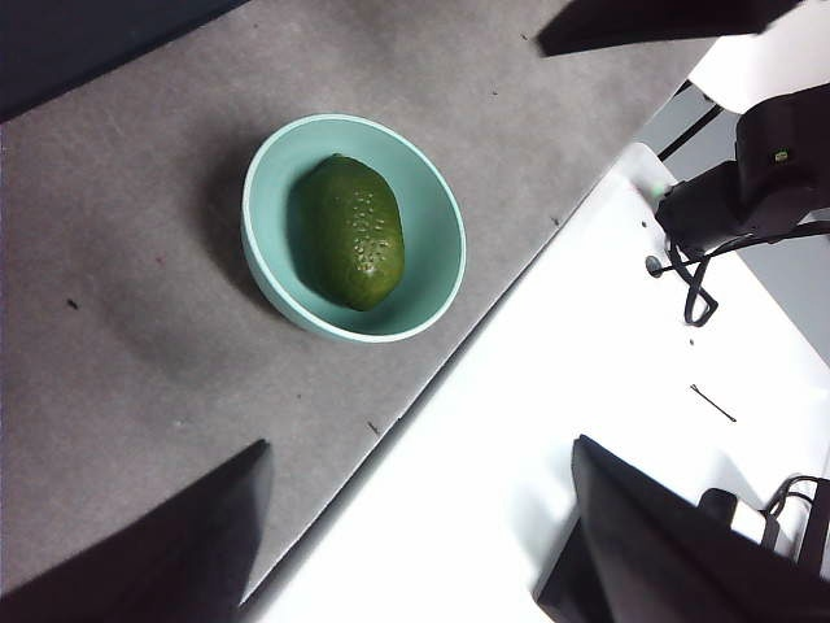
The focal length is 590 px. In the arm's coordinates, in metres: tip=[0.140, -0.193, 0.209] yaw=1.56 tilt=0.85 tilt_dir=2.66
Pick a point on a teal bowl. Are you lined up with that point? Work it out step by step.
Teal bowl: pixel (306, 142)
Where the gripper would land if lowered straight down: (244, 508)
Error right in the picture ≈ 0.004 m
Error up in the picture ≈ 0.179 m
Picture right, in the arm's axes = (cos(yaw), sin(yaw)) = (cos(1.56), sin(1.56)) = (0.011, 1.000)
Picture up, in the arm's axes = (-sin(yaw), cos(yaw)) = (-1.000, 0.011)
Move = error right · picture right + error up · picture up = 0.004 · (0.011, 1.000) + 0.179 · (-1.000, 0.011) = (-0.179, 0.006) m
Goal = tip + move = (0.140, -0.193) + (-0.179, 0.006) = (-0.039, -0.187) m
Length of the move = √((-0.179)² + 0.006²) = 0.179 m
Lined up (within 0.02 m)? 0.179 ≥ 0.02, so no
